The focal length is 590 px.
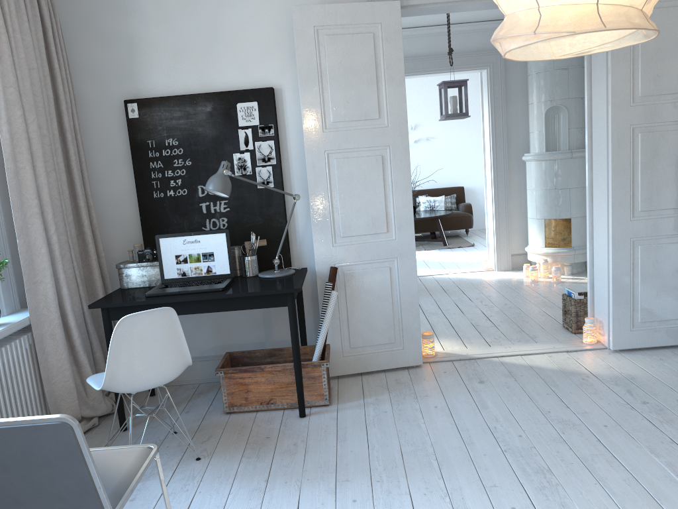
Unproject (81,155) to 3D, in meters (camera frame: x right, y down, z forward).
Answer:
(-1.61, -0.69, 3.67)

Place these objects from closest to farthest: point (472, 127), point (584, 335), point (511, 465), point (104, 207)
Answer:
1. point (511, 465)
2. point (104, 207)
3. point (584, 335)
4. point (472, 127)

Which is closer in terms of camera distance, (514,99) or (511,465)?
(511,465)

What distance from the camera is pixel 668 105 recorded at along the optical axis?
3669 mm

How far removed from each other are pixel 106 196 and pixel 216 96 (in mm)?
983

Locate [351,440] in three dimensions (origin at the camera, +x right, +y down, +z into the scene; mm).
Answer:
(66, 898, 3013)

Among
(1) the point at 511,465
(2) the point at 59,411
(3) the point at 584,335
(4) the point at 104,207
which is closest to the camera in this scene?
(1) the point at 511,465

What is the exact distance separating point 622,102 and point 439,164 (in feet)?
23.3

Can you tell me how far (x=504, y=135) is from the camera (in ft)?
22.0

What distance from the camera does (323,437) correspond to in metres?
3.08

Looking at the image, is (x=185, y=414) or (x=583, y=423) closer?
(x=583, y=423)

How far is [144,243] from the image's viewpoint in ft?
12.6

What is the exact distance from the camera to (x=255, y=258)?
3.63m

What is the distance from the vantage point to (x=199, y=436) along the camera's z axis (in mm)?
3211

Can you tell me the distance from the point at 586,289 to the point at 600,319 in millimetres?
1705

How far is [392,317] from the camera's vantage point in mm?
3887

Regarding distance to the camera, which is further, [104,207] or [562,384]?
[104,207]

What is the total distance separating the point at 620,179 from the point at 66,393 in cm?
358

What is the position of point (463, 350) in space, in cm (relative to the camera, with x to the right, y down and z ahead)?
(89, 61, 420)

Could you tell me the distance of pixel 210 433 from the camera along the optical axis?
323cm

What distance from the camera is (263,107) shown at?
12.2 ft

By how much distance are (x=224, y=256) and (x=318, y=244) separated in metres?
0.59

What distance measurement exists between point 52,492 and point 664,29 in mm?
3991
